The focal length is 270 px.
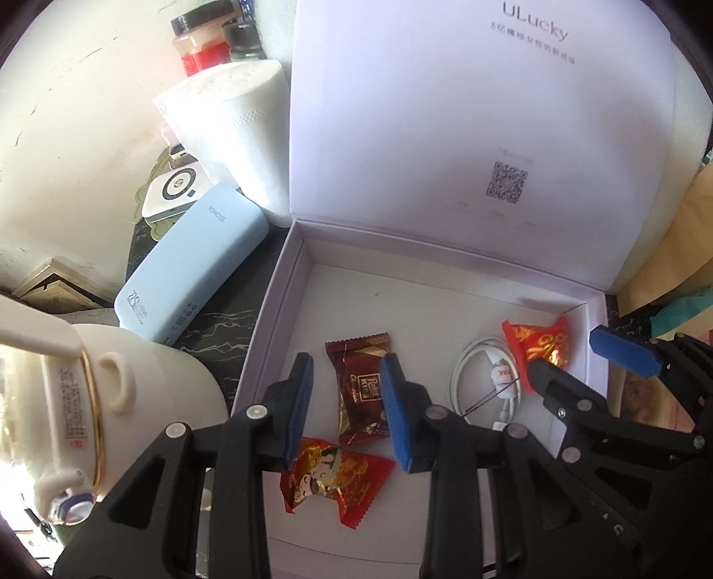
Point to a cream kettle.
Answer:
(89, 400)

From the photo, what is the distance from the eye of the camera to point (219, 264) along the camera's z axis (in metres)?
0.182

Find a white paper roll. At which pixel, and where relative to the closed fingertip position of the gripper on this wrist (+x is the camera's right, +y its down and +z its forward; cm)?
(235, 134), offset (-6.0, -11.6, -0.8)

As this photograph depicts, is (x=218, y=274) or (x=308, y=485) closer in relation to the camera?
(x=308, y=485)

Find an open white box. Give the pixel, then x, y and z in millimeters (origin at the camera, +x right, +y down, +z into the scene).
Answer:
(272,311), at (-41, 14, 145)

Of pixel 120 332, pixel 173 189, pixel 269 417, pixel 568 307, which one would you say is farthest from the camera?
pixel 173 189

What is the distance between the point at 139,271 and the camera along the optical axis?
0.179 m

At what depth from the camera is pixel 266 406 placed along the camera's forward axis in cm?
7.8

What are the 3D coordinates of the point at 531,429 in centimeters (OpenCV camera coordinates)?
(13.5, 10.5, 14.6)

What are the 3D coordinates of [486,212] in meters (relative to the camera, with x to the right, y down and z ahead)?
(0.070, -0.037, 0.121)

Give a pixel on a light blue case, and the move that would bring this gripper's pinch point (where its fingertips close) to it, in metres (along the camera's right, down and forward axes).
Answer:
(192, 268), offset (-0.113, -0.048, 0.047)

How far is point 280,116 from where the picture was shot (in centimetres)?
11.8

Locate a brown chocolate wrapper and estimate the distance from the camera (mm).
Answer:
(361, 387), 156 mm

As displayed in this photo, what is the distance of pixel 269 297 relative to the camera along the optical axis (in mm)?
138

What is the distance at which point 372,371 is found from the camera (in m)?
0.161

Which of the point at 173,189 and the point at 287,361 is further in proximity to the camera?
the point at 173,189

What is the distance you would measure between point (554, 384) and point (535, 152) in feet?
0.345

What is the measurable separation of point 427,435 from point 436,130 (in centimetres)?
11.9

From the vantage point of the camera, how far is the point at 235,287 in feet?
0.658

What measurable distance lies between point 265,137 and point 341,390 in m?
0.151

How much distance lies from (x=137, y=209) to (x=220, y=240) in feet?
0.555

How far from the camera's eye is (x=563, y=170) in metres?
0.093

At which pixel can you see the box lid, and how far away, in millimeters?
(469, 112), 93 millimeters
